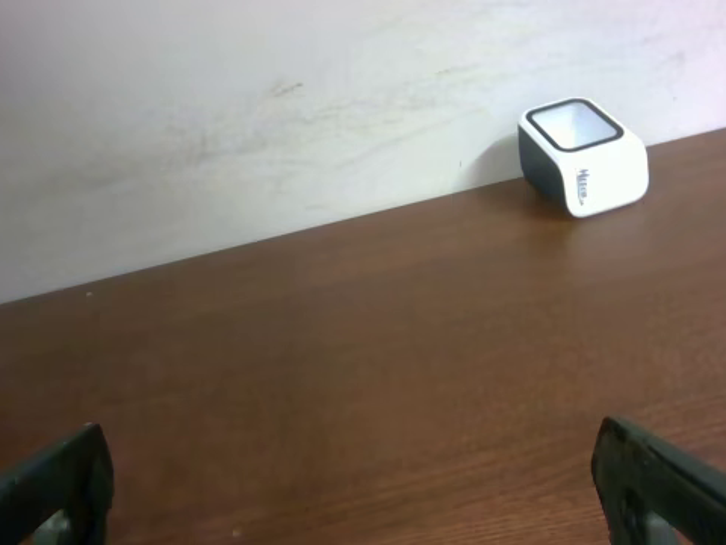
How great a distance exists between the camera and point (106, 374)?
45.8 cm

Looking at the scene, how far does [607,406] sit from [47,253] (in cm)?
67.2

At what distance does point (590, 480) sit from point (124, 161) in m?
0.582

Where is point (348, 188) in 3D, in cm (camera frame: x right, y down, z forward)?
(-1.8, -10.6, 62.3)

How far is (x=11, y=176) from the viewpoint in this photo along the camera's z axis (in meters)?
0.592

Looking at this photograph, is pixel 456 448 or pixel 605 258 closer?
pixel 456 448

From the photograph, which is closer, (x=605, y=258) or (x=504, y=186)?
(x=605, y=258)

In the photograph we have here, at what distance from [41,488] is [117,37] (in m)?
0.582

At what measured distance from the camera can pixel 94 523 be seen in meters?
0.089

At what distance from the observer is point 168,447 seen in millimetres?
357

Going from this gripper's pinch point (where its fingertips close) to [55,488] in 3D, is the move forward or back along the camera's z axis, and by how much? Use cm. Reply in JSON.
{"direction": "back", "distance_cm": 1.9}

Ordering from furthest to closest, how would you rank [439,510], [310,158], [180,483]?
[310,158] > [180,483] > [439,510]

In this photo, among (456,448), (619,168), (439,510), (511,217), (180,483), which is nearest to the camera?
(439,510)

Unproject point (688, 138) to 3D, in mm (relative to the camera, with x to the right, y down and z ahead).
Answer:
(406, -167, 612)

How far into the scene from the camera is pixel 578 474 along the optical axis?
0.880 ft

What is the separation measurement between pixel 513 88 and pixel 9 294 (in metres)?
0.717

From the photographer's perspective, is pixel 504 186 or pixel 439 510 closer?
pixel 439 510

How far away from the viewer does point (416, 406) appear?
1.109ft

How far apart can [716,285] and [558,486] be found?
22.3 centimetres

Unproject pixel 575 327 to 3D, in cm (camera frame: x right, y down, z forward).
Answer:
(15.9, 4.1, 37.0)

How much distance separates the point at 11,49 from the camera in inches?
20.77

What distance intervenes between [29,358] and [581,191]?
0.602 metres

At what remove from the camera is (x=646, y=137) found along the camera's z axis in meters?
0.614

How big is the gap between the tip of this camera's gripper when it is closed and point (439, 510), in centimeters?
20.4

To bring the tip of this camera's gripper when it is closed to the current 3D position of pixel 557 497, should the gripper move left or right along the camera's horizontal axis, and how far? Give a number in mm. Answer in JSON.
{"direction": "right", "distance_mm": 105}

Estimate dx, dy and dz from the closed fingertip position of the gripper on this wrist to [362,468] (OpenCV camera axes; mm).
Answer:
(2, 87, 208)

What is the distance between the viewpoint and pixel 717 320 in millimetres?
343
